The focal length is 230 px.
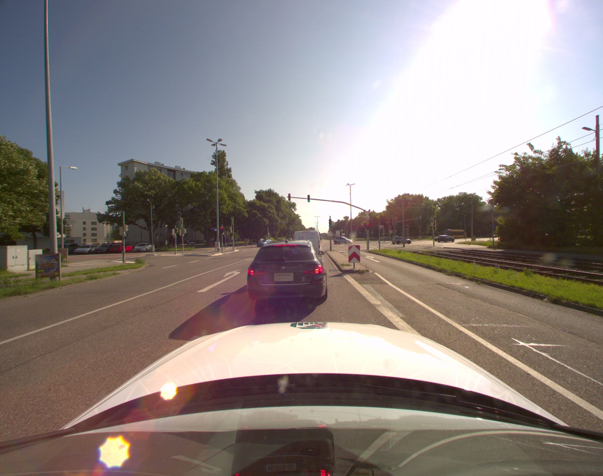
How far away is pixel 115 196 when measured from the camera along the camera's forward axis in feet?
156

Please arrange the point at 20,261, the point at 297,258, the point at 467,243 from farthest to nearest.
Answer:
the point at 467,243 → the point at 20,261 → the point at 297,258

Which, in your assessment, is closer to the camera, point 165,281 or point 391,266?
point 165,281

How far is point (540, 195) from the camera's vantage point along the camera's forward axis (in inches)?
873

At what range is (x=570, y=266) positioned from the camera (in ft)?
38.0

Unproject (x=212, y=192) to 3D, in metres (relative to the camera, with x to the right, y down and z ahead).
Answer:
(-19.79, -9.31, 48.05)

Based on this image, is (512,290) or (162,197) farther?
(162,197)

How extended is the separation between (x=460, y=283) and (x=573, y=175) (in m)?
21.6

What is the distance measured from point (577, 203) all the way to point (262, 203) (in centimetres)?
5381

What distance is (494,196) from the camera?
25.6 m

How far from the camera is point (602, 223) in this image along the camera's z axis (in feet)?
60.0

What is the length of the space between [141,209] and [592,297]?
62.1 m

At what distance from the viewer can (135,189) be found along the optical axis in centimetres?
4548

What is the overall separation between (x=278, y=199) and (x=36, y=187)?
163 feet

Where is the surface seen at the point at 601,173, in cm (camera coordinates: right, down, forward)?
(2417, -507, 1844)

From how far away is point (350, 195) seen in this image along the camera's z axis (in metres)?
55.1

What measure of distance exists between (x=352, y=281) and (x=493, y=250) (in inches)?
898

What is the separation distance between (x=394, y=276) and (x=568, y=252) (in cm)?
2205

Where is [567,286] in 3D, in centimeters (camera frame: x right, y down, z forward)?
(726, 135, 625)

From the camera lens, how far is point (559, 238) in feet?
71.9

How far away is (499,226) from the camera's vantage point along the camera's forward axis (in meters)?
28.9

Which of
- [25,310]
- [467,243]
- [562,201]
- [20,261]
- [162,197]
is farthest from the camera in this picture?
[162,197]

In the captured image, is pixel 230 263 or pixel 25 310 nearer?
pixel 25 310
